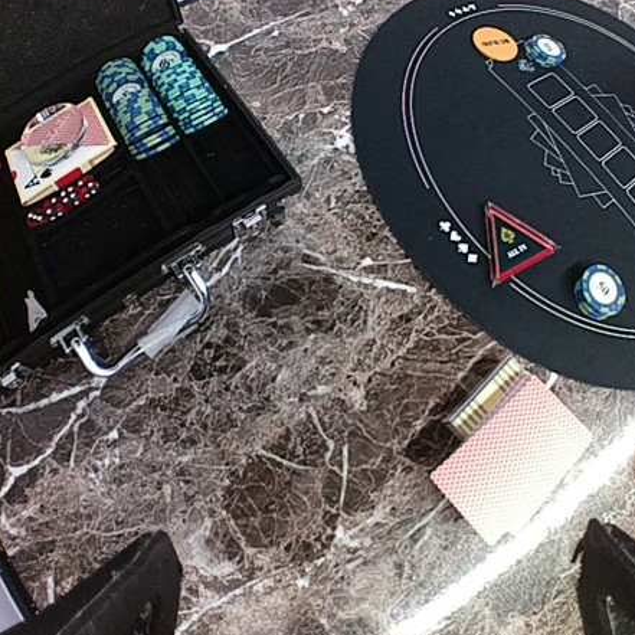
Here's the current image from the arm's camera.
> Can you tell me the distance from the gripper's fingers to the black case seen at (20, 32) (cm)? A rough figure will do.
44
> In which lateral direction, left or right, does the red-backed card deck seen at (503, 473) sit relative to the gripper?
right
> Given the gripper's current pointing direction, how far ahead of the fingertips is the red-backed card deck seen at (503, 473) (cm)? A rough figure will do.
16
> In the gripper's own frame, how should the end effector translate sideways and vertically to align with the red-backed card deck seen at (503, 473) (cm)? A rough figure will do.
right: 8, then down: 13
